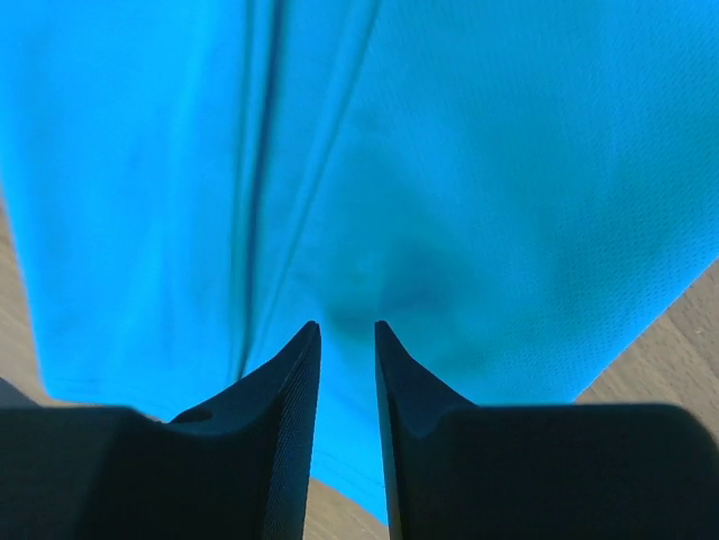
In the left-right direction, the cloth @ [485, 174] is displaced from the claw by 0.041 meters to the right.
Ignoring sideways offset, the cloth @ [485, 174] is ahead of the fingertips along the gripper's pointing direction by 0.021 meters.
